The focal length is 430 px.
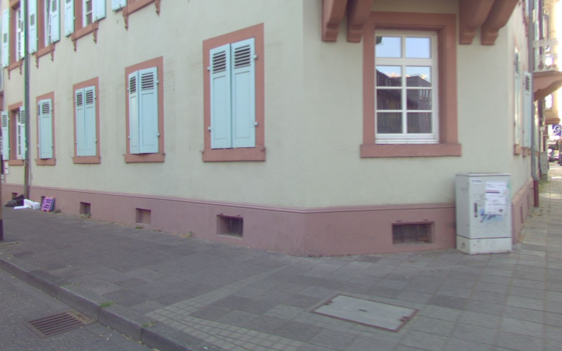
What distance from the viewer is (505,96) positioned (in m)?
6.14

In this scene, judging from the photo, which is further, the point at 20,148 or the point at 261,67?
the point at 20,148

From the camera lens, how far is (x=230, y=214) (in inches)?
264

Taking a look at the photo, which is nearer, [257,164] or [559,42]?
[257,164]

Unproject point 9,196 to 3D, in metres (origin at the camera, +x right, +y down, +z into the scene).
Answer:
(-9.06, 0.66, 14.17)

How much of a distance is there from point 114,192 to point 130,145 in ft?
4.08

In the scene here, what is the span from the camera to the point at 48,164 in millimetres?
11771

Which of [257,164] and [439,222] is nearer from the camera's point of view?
[439,222]

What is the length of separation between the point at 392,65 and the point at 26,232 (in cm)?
780

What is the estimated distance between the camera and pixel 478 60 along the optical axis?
6055mm

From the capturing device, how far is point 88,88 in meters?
10.0

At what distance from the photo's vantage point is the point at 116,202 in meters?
9.20

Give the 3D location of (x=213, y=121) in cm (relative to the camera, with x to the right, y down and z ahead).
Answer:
(-111, -87, 698)

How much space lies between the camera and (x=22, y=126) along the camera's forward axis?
1310 centimetres

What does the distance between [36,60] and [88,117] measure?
385 cm

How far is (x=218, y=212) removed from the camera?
6905 mm

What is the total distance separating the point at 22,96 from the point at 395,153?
12307mm

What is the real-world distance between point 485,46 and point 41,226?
9.48 meters

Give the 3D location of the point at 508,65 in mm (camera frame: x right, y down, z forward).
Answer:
(3241, -1525, 6100)

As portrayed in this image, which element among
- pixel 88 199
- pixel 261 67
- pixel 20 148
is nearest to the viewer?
pixel 261 67

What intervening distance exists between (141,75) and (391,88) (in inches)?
194

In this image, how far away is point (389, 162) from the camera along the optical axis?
5911 millimetres

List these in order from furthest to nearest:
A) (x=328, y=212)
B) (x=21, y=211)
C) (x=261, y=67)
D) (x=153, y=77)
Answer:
1. (x=21, y=211)
2. (x=153, y=77)
3. (x=261, y=67)
4. (x=328, y=212)
